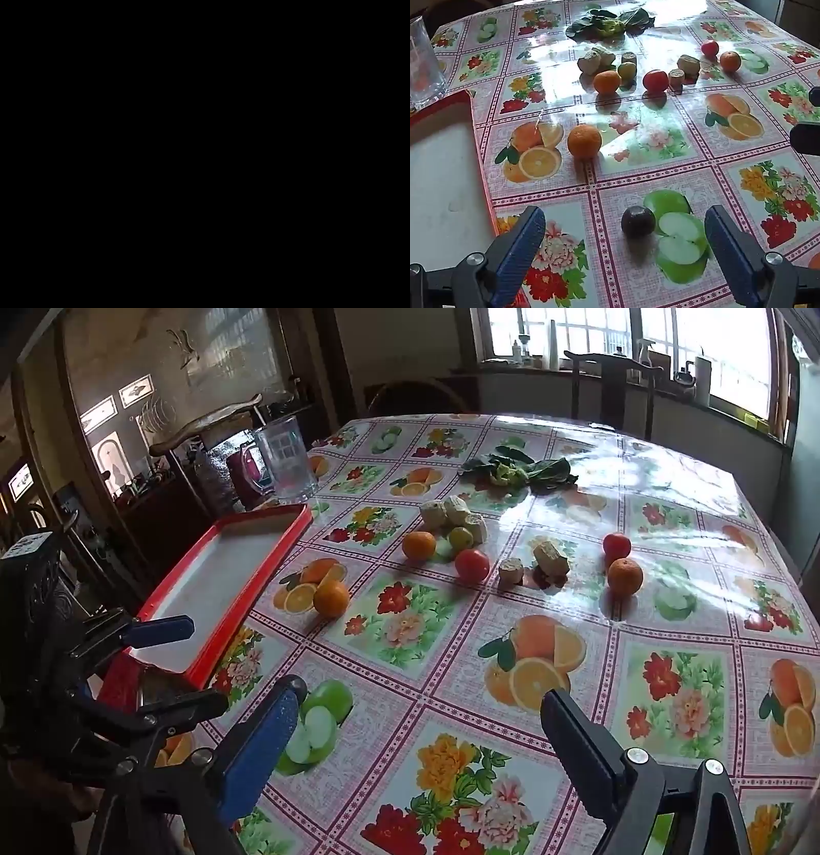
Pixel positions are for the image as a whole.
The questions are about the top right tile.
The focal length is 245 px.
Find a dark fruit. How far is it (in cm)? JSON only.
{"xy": [638, 221], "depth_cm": 18.5}
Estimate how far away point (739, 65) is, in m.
0.359
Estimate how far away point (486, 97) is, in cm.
33.1
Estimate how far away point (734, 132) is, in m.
0.274
